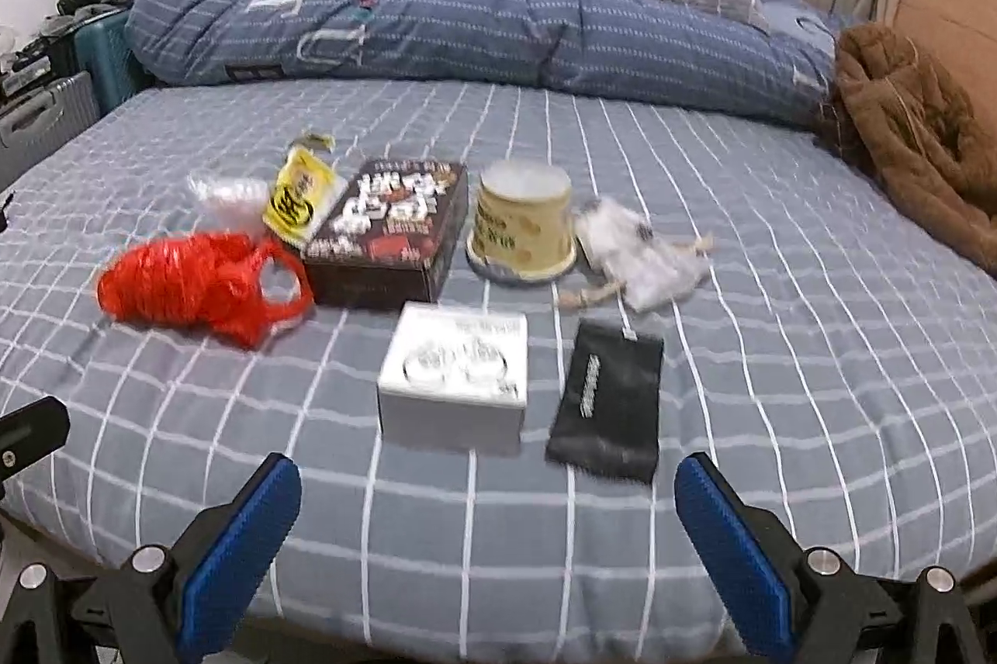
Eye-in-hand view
Q: Given that the black pouch won't move, must the yellow packet go left or right to reach it?
Options: left | right
A: right
Q: The black pouch is the target. Which way does the white box at [453, 379] have to move in the image to reach it, right or left?
Options: left | right
A: right
Q: Compared with the red plastic bag at [201, 282], is the black pouch further right or left in the photo?
Options: left | right
A: right
Q: Does the black pouch measure wider than 3 centimeters?
Options: No | Yes
A: Yes
Q: Does the white box at [453, 379] have a width below 10 centimeters?
Options: Yes | No
A: Yes
Q: If someone slid the white box at [453, 379] over to the yellow packet, would it travel up or down in the frame?
Options: down | up
A: up
